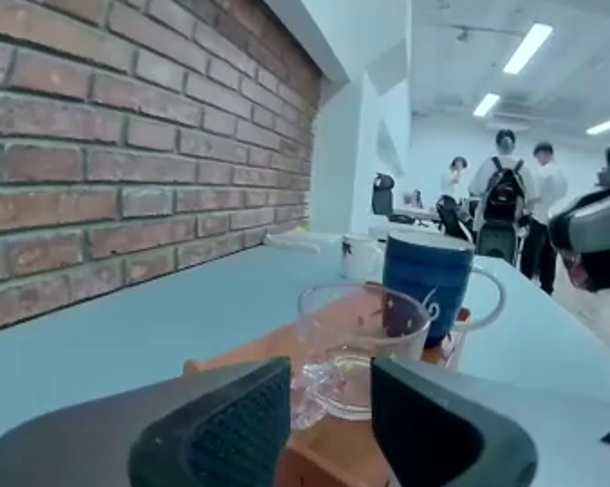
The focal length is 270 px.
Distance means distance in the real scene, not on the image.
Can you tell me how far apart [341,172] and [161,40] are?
2.688 ft

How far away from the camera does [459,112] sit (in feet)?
14.640

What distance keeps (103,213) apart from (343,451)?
0.451 m

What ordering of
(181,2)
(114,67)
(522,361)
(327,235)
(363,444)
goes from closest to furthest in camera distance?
(363,444)
(522,361)
(114,67)
(181,2)
(327,235)

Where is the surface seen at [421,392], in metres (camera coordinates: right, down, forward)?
(0.033, 0.044, 0.071)

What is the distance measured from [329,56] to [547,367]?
1.012 m

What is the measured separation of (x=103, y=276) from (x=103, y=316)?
0.082 metres

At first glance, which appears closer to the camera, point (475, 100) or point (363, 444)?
point (363, 444)

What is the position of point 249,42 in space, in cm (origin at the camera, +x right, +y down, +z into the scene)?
(-15.2, -51.8, 60.3)

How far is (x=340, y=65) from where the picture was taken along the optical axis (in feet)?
2.891

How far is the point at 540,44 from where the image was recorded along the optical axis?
1.904m

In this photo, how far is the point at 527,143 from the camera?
3.924m

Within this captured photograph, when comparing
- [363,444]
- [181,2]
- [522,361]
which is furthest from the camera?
[181,2]

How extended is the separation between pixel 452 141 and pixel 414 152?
0.785 metres

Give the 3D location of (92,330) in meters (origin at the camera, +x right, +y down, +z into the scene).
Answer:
(-0.275, 0.114, 0.303)

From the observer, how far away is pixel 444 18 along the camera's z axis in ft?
7.384

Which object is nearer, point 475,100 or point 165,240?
point 165,240

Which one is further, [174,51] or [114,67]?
[174,51]

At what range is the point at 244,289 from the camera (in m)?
0.498

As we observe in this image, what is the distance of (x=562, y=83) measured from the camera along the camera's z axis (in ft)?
8.730

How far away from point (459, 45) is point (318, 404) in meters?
4.214

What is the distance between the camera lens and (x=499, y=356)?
0.307 metres

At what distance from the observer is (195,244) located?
58.6 cm
